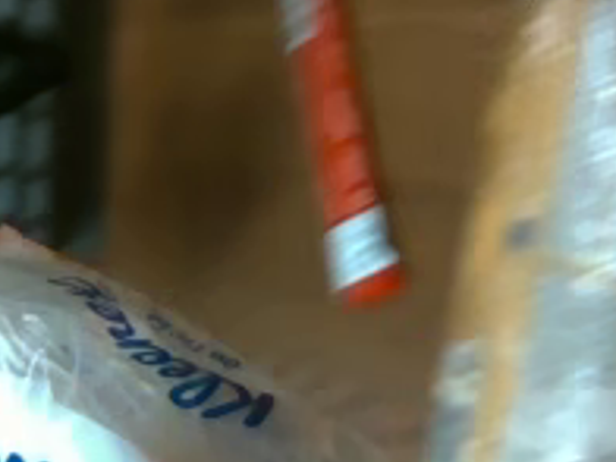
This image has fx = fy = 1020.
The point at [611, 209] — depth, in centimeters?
29.9 centimeters
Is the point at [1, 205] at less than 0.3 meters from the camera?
no
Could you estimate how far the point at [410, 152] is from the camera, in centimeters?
41.6 centimeters
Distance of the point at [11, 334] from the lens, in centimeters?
10.2 centimeters
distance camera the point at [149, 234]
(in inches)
23.9 inches
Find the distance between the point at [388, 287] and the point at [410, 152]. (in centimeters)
5.4 centimeters
